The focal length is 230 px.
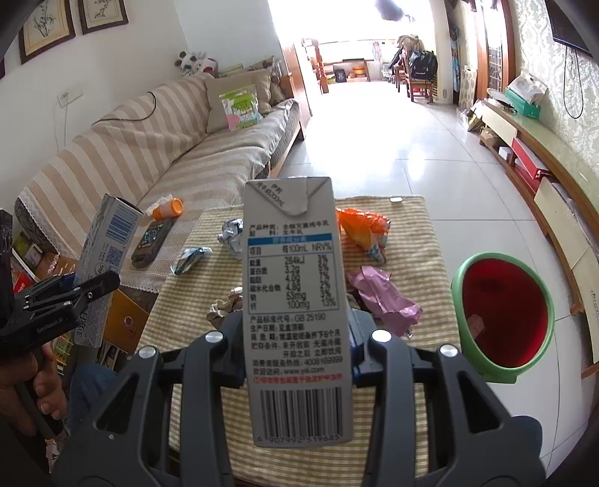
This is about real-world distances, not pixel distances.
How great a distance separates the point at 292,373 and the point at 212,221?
0.520m

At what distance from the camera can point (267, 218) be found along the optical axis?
0.291ft

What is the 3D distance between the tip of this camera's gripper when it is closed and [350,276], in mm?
223

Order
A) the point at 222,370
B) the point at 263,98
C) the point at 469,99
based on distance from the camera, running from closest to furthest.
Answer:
1. the point at 222,370
2. the point at 263,98
3. the point at 469,99

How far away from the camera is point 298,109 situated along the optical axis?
5.065 ft

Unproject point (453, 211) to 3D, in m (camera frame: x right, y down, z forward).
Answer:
(0.779, -0.117, 0.963)

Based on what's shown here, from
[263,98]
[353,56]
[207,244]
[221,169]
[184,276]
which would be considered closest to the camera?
[184,276]

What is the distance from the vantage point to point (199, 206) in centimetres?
72.0

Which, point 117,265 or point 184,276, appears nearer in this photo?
point 117,265

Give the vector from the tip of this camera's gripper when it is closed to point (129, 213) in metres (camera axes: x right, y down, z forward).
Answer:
(-0.155, -0.056, 0.040)

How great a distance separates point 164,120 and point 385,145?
58.61 inches

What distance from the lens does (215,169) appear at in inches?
35.53

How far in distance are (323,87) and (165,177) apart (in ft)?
9.866

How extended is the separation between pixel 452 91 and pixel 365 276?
10.155 feet

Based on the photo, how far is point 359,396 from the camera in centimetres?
22.7

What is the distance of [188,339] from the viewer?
0.327m

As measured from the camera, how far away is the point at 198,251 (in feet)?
1.421

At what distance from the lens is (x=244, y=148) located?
38.88 inches

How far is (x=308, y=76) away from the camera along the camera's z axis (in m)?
2.266

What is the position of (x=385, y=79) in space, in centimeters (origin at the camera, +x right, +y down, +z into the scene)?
(162.5, -287.1, 334.6)

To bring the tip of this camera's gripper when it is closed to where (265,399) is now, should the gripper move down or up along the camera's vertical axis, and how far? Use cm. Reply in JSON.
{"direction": "down", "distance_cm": 2.0}

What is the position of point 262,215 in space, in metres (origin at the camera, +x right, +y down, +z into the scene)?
(-0.014, -0.007, 0.089)

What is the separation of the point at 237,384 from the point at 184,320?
0.359 meters

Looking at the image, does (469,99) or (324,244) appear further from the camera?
(469,99)

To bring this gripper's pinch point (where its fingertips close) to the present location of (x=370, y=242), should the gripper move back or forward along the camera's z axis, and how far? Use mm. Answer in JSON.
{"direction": "forward", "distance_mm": 220}

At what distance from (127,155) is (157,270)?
684mm

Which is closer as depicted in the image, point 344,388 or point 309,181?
point 344,388
